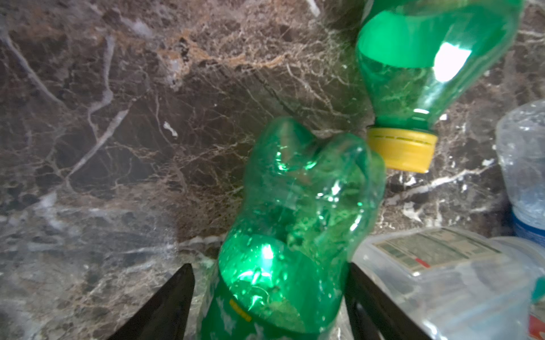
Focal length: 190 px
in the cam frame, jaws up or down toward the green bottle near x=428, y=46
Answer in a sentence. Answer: Aiming the end effector at the green bottle near x=428, y=46 requires, in the camera image, a move up.
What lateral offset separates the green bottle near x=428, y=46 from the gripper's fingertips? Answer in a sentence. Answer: I need to move sideways to line up with the green bottle near x=428, y=46, and the move is 2.7 inches right.
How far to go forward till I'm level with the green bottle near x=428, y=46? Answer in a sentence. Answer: Counting only the direction the gripper points, the green bottle near x=428, y=46 is ahead of the jaw tips by 1.2 inches.
